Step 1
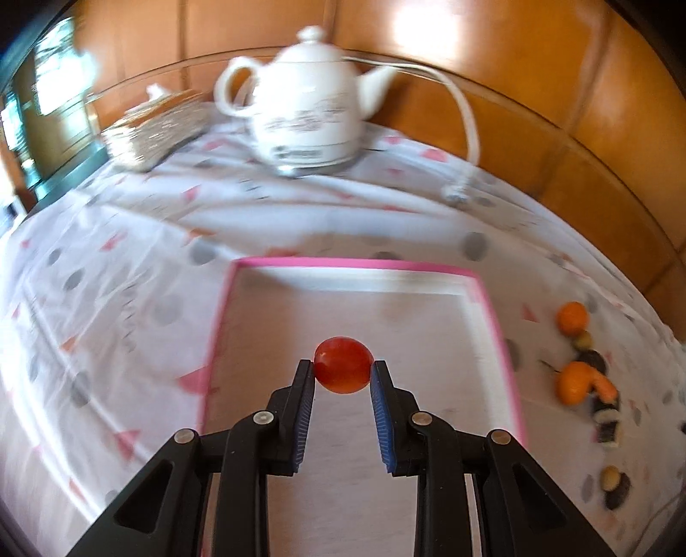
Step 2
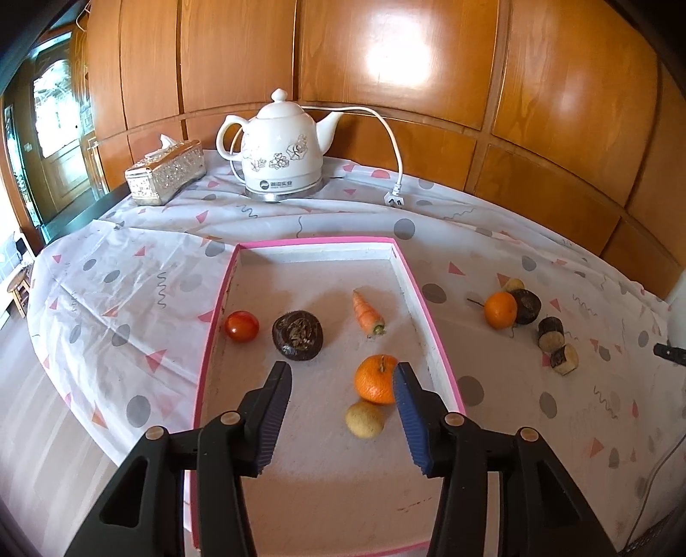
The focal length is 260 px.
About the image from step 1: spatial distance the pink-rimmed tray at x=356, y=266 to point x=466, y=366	11.1 centimeters
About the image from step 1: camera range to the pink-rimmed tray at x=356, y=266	18.8 centimeters
